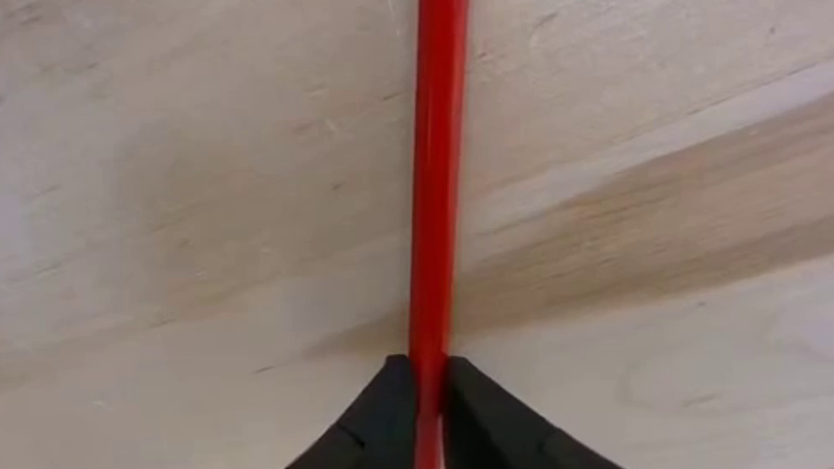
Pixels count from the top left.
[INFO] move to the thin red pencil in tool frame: left by 0.2 centimeters, then up by 2.3 centimeters, then back by 0.3 centimeters
